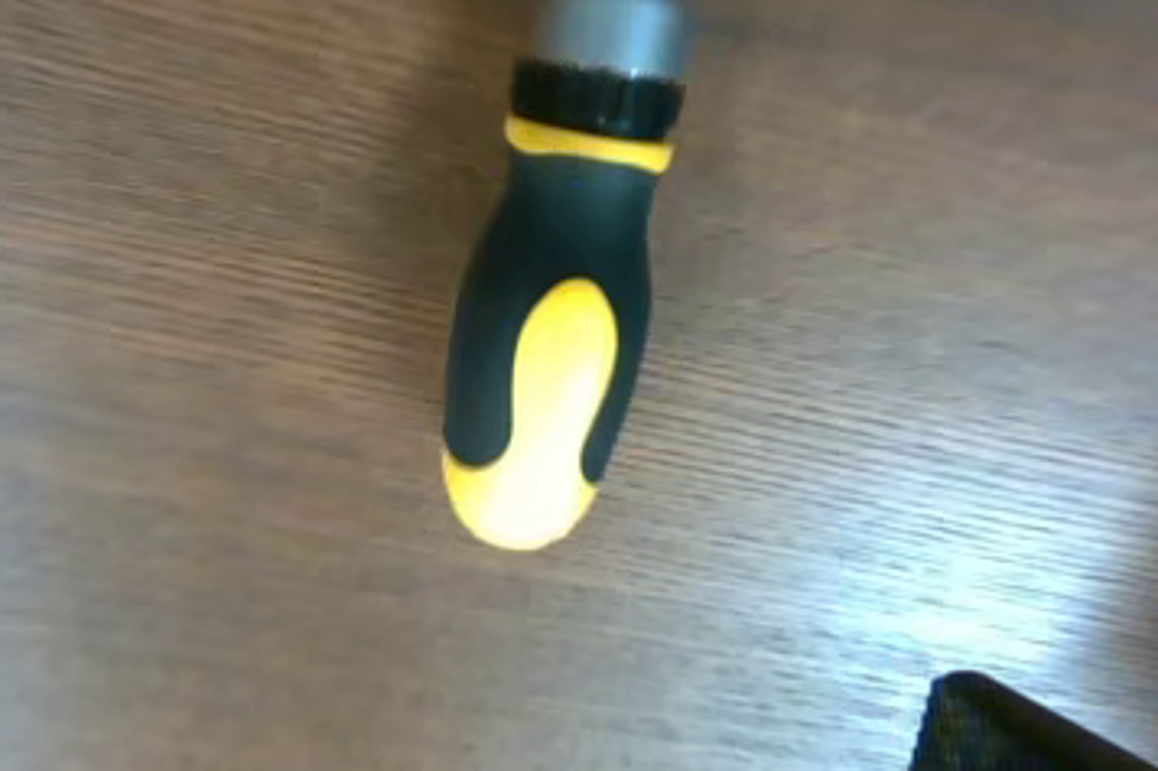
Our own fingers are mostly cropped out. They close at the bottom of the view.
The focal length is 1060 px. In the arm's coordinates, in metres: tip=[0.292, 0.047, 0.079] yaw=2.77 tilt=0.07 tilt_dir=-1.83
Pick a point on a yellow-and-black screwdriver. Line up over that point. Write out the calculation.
Yellow-and-black screwdriver: at (548, 323)
Going straight down, the gripper lands at: (426, 354)
Error right in the image ≈ 0.017 m
Error up in the image ≈ 0.016 m
Image right, in the arm's axes = (cos(yaw), sin(yaw)) = (cos(2.77), sin(2.77)) = (-0.932, 0.363)
Image up, in the arm's axes = (-sin(yaw), cos(yaw)) = (-0.363, -0.932)
Move = error right * image right + error up * image up = 0.017 * (-0.932, 0.363) + 0.016 * (-0.363, -0.932) = (-0.022, -0.009) m
Goal = tip + move = (0.292, 0.047) + (-0.022, -0.009) = (0.270, 0.038) m
Length of the move = sqrt((-0.022)^2 + (-0.009)^2) = 0.024 m
Lined up to begin with (within 0.02 m)? 0.024 >= 0.02, so no
